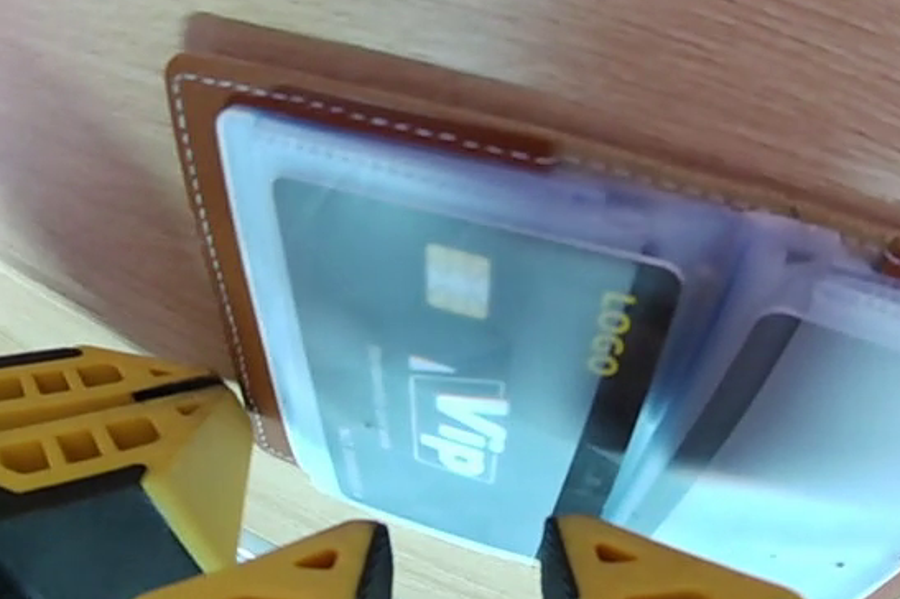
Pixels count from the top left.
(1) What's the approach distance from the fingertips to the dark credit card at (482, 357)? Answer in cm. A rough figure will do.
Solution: 2
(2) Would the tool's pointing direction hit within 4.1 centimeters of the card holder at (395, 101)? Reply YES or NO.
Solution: NO
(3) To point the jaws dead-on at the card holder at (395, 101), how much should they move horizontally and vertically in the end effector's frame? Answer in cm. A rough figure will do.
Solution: 1 to the left, 6 up
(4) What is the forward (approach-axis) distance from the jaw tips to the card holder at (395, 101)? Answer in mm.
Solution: 28
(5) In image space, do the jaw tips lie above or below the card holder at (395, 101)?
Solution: below
